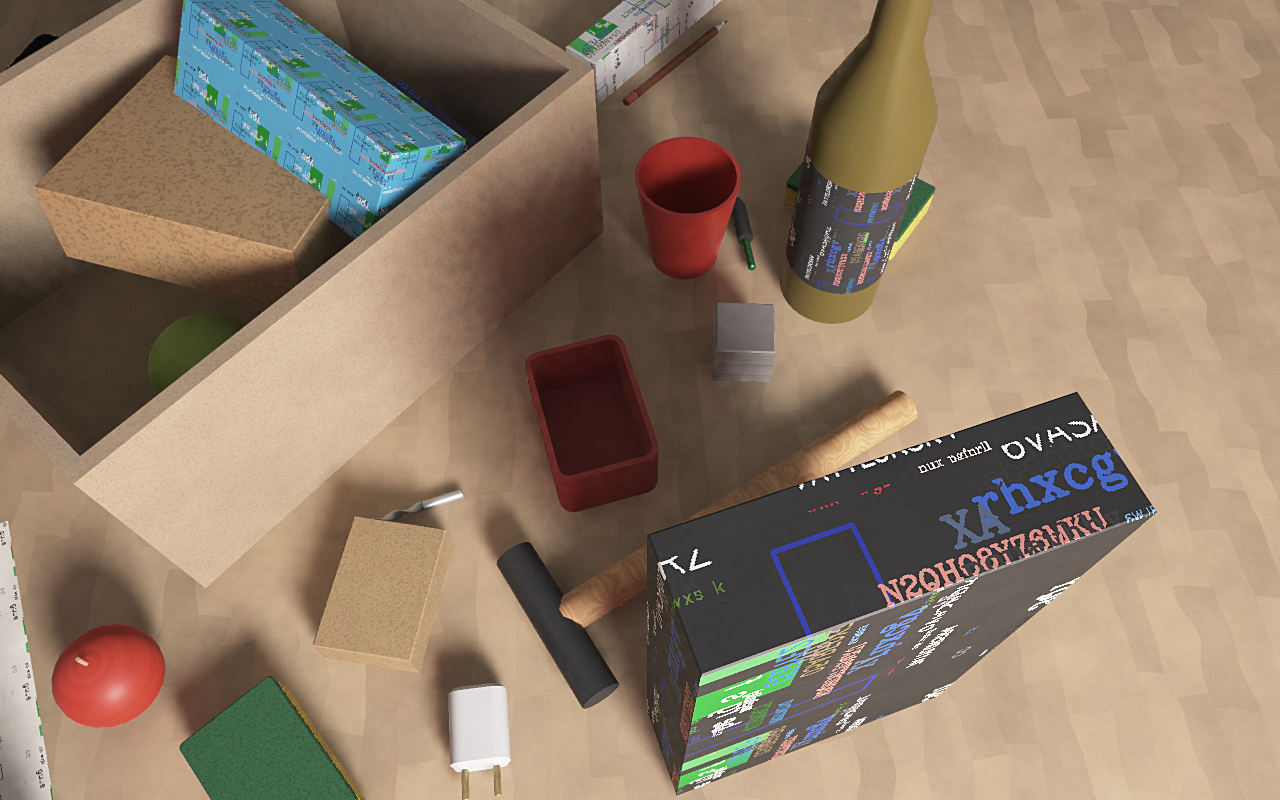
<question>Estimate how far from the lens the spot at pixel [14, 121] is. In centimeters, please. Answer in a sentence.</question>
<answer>Its depth is about 65.9 centimetres.</answer>
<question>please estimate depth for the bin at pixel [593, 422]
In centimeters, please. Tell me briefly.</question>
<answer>Depth: 70.1 centimetres.</answer>
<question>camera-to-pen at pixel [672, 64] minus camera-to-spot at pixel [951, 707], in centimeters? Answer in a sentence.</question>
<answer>Depth difference is 27.3 centimetres.</answer>
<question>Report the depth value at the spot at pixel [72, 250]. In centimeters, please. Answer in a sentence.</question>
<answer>It's roughly 63.2 centimetres from the lens.</answer>
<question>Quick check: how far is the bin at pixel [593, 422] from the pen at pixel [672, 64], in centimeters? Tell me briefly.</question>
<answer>Roughly 37.2 centimetres in a straight line.</answer>
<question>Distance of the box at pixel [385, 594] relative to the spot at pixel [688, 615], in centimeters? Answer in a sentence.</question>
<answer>That's roughly 34.1 centimetres.</answer>
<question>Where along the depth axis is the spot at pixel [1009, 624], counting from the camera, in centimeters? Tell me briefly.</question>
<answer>Somewhere near 45.1 centimetres.</answer>
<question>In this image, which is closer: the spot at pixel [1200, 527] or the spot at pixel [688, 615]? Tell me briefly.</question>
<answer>The spot at pixel [688, 615], I think.</answer>
